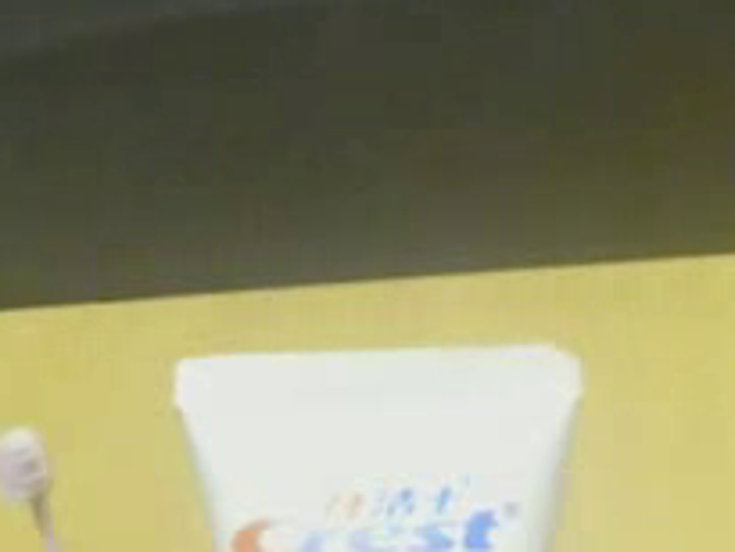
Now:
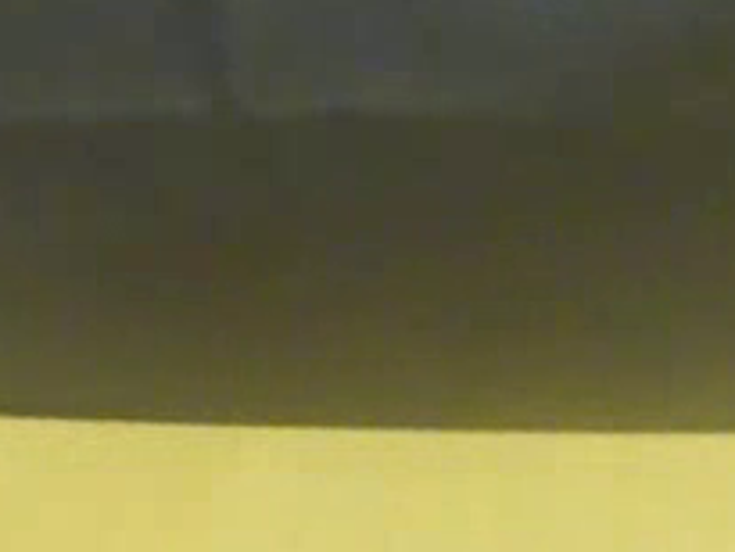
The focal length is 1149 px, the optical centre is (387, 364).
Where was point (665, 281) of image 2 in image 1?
out of view
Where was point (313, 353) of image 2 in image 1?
[488, 213]
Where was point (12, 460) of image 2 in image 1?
[216, 338]
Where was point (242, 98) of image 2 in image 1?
out of view
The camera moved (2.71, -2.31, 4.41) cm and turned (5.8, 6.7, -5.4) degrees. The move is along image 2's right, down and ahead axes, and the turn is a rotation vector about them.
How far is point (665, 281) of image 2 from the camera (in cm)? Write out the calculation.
Same point in image 1: out of view, so can't triangulate
Depth ≈ 55.9 cm
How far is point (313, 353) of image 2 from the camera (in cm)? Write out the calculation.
Same point in image 1: (488, 213)
Lens distortion: too large to triangulate
Depth ≈ 63.3 cm
